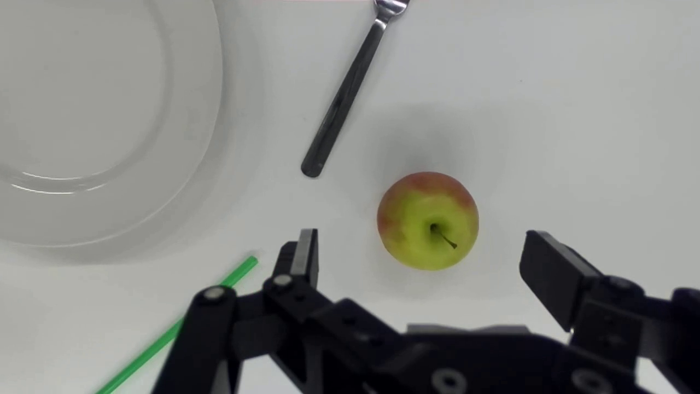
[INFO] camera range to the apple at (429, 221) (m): 0.236
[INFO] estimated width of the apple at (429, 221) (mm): 65
